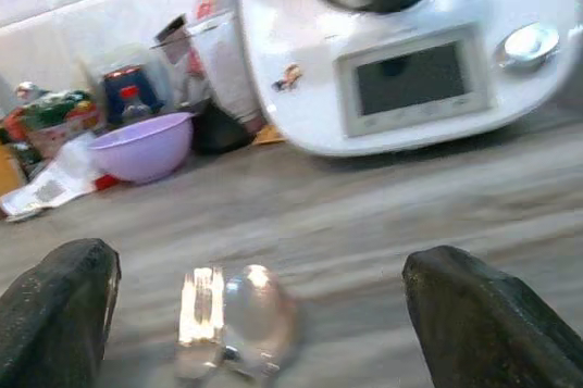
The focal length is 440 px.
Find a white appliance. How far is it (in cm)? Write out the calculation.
Pixel: (413, 71)
Opposite edges: (251, 75), (569, 75)
Span in pixels = 569 − 251 = 318 px
Physical span ≈ 26.8 cm
Depth = focal length × physical span ÷ span in pixels = 440 × 26.8 ÷ 318 = 37.1 cm
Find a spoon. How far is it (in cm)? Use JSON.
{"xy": [257, 345], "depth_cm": 22.2}
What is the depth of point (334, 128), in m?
0.41
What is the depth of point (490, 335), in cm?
7.0
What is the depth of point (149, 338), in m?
0.26
